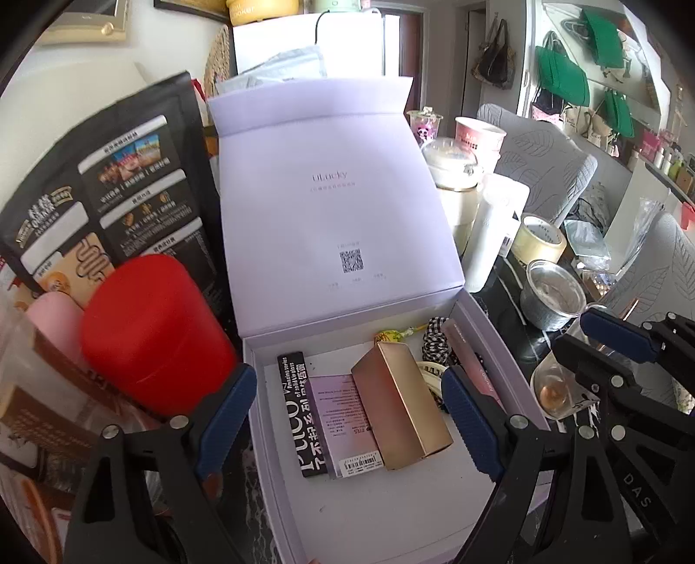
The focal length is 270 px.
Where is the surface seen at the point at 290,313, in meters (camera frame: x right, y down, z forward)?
(-0.047, 0.017, 0.223)

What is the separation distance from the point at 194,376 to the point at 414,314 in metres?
0.203

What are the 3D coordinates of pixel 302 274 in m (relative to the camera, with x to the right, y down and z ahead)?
(-0.038, -0.017, 0.227)

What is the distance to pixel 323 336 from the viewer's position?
0.243 meters

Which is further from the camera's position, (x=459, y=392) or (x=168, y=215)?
(x=168, y=215)

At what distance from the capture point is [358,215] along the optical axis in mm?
240

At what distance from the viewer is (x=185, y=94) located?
0.467ft

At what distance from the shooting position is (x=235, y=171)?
231mm

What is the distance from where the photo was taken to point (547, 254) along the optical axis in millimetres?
322

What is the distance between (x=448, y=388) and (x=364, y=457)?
0.114m

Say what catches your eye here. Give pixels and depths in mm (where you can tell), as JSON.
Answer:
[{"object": "slim pink case", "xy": [469, 355], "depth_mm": 219}, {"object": "pale pink card", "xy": [342, 425], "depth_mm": 189}, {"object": "black carton", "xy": [300, 416], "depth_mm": 203}, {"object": "black bag", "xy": [108, 173]}, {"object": "white box", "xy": [499, 347], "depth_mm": 209}, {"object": "red canister", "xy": [152, 334], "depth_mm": 119}]

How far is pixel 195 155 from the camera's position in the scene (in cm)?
17.7

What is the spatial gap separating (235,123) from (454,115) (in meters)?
3.022

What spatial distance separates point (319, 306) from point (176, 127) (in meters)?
0.201

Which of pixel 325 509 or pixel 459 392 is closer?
pixel 459 392

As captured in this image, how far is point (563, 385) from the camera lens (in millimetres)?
170

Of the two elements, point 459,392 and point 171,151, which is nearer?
point 459,392

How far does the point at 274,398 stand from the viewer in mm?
232
